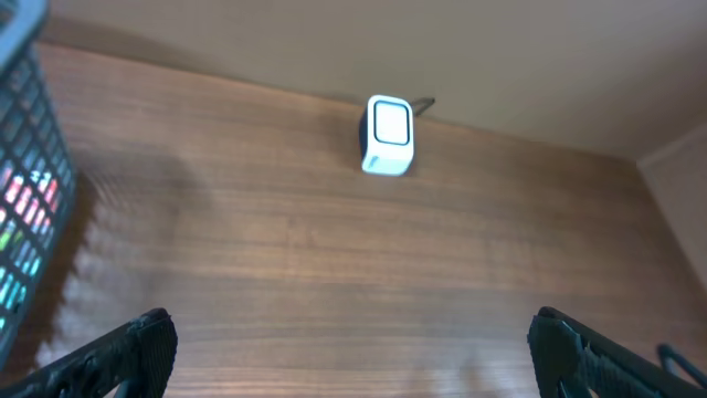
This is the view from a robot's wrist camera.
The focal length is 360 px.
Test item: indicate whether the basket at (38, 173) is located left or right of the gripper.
Left.
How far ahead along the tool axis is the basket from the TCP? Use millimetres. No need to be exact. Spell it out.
Two hundred seventy-three millimetres.
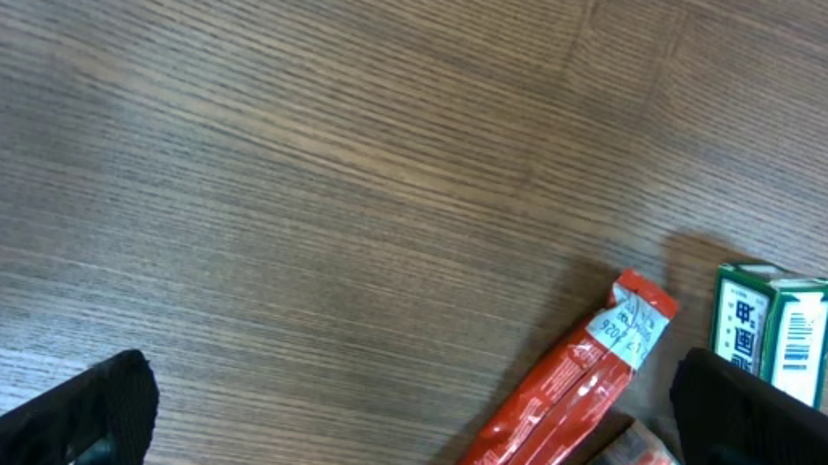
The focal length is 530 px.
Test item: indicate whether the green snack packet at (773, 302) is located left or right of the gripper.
Right.
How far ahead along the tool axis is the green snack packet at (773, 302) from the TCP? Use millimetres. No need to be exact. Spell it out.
Eighty millimetres.
